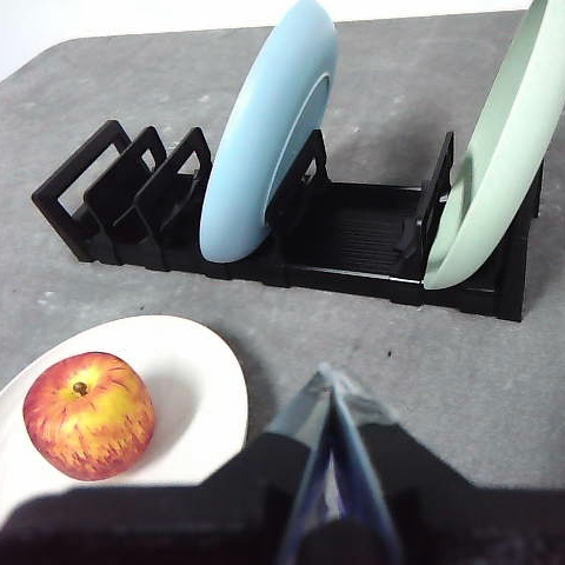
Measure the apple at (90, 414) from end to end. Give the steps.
Physical size ≈ 7.8 cm
Edges: (45, 370), (136, 460)
Size in pixels = √((136 − 45)² + (460 − 370)²) = 128 px
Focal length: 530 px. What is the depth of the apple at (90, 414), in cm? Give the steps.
Distance from the camera = focal length × physical size / size in pixels = 530 × 7.8 / 128 = 32.3 cm
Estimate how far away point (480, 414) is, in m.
0.322
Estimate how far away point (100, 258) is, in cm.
49.5
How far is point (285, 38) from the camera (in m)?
0.304
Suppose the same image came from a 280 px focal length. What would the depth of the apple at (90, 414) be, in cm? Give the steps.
Distance from the camera = focal length × physical size / size in pixels = 280 × 7.8 / 128 = 17.1 cm
